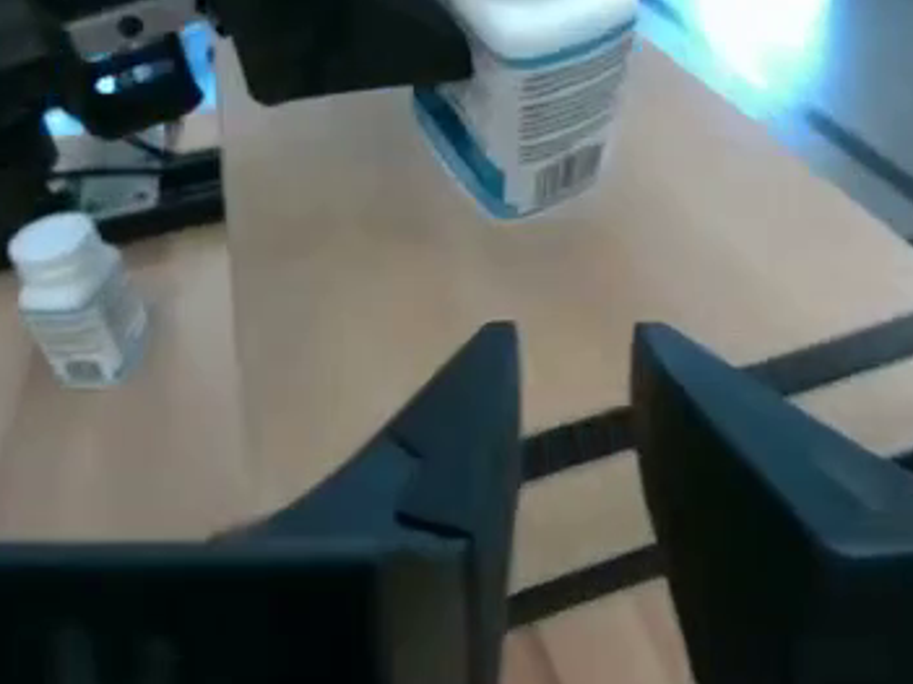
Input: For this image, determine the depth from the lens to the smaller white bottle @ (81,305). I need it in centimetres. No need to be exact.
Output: Depth: 41 centimetres.
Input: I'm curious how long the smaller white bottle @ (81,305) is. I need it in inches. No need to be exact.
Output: Maybe 4 inches.
